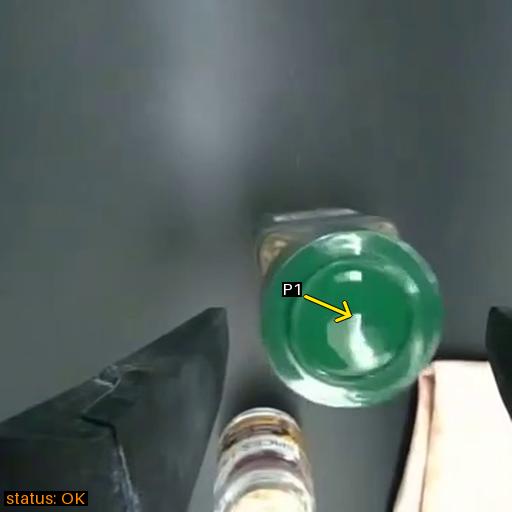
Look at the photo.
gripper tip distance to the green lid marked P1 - 0.7 centimetres.
